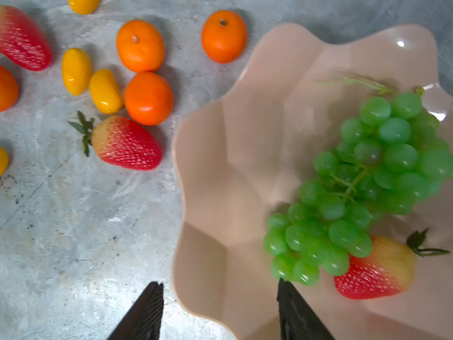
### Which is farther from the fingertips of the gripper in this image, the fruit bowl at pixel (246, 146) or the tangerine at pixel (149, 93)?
the tangerine

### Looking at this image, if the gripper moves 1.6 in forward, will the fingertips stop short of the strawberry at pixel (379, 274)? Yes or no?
yes

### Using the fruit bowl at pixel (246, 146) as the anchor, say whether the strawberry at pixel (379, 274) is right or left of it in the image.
right

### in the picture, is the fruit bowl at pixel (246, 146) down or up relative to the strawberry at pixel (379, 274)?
up

